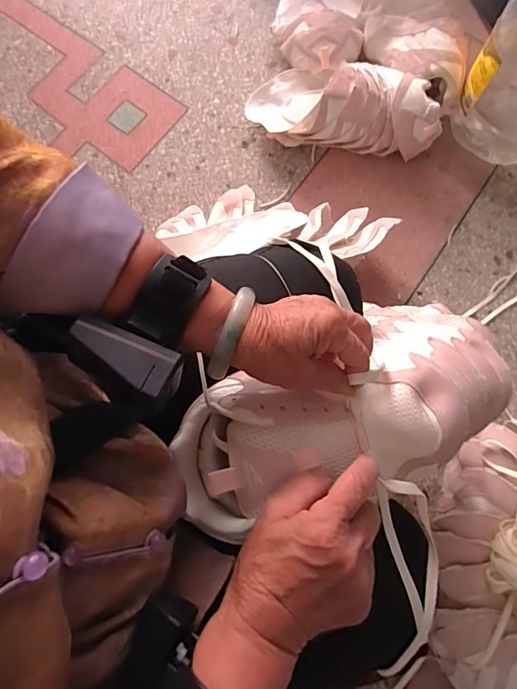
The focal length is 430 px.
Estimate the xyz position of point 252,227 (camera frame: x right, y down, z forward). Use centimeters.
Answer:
(-0.8, -17.9, 62.2)

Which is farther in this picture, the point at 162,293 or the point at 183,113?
the point at 183,113

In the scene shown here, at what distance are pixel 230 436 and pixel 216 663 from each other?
0.429 ft

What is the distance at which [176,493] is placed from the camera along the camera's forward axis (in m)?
0.32

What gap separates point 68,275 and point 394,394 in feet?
0.82

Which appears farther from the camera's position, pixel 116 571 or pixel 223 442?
pixel 223 442

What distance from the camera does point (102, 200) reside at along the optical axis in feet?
0.87

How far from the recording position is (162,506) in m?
0.31

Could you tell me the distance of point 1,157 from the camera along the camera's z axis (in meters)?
0.24

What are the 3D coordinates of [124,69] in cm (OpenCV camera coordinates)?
(-29.2, -60.3, 87.5)

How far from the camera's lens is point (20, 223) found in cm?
24.9

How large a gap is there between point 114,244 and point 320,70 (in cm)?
73.3

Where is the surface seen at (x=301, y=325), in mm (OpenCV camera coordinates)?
(30, -15, 288)

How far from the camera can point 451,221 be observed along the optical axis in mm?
813

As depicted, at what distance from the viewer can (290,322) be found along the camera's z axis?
0.29 meters

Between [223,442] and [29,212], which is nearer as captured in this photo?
[29,212]

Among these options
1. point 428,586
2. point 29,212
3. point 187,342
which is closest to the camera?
point 29,212

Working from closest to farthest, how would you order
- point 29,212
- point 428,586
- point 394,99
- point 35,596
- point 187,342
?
point 35,596 → point 29,212 → point 187,342 → point 428,586 → point 394,99

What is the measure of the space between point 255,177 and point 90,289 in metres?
0.65

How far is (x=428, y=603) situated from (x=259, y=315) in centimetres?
26.0

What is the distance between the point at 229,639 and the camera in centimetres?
28.0

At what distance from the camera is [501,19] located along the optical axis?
0.61m

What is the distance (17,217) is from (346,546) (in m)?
0.27
